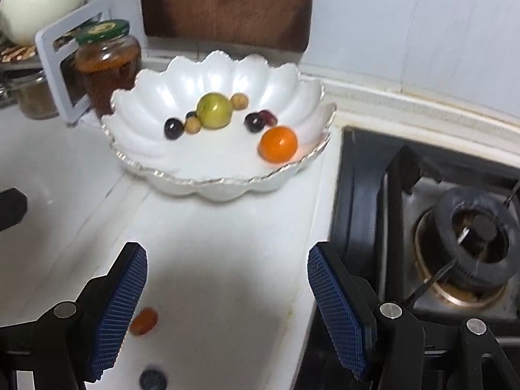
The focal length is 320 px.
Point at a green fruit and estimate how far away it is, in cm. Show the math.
Position in the image: (215, 110)
Opposite edges: (206, 94), (223, 127)
Size in pixels = sqrt((223 - 206)^2 + (127 - 94)^2) = 37 px
Real size: about 4.9 cm
Distance from the camera = focal length * real size / size in pixels = 320 * 4.9 / 37 = 42.4 cm
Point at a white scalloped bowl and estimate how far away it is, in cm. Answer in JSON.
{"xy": [223, 183], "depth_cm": 27.5}
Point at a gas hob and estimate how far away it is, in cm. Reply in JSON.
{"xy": [475, 245], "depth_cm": 22.9}
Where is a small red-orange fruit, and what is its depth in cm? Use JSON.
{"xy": [144, 321], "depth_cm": 23.6}
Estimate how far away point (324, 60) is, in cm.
45.4
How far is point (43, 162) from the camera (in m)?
0.415
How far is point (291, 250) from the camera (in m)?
0.300
